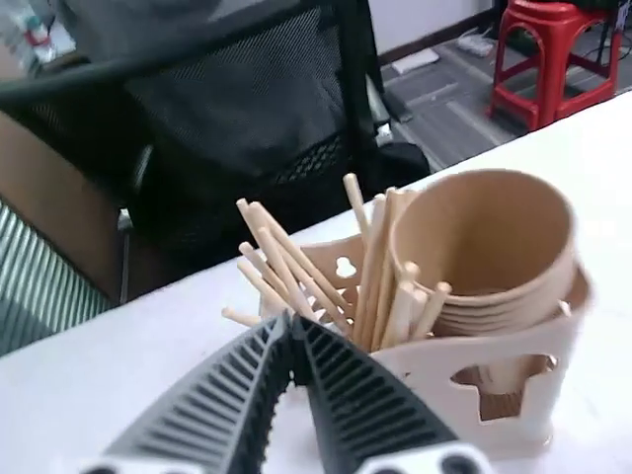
<question>In terms of distance to the camera, which is greater: the red stool located at (563, 49) or the cups located at (489, 247)?</question>
<answer>The red stool.</answer>
<question>The cups located at (489, 247) is how far from the chopsticks located at (322, 279)?</question>
<answer>0.091 m.</answer>
<question>I'd like the distance from the camera to the surface at (456, 241).</question>
<answer>0.239 m.</answer>
<question>Which one's further back, the surface at (487, 146) or the surface at (579, 432)?</question>
<answer>The surface at (487, 146).</answer>
